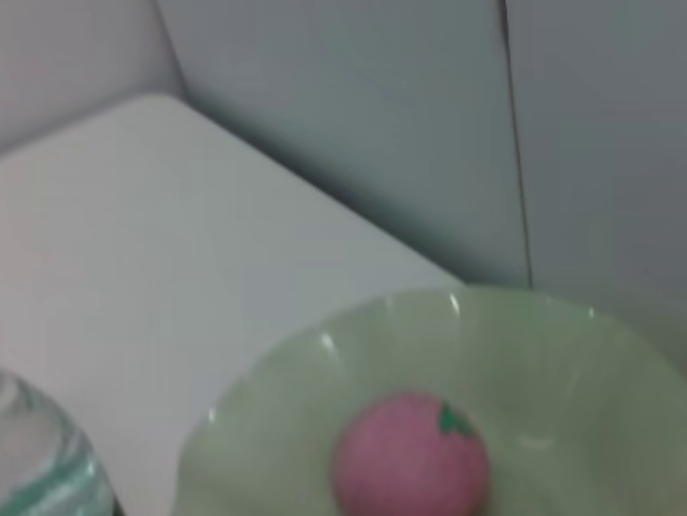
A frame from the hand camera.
farther from camera (pixel (218, 199) vs pixel (606, 255)) - pixel (218, 199)
direct distance pixel (198, 396)–pixel (164, 207) - 18.8 centimetres
est. distance pixel (182, 290) to pixel (180, 103) - 23.8 centimetres
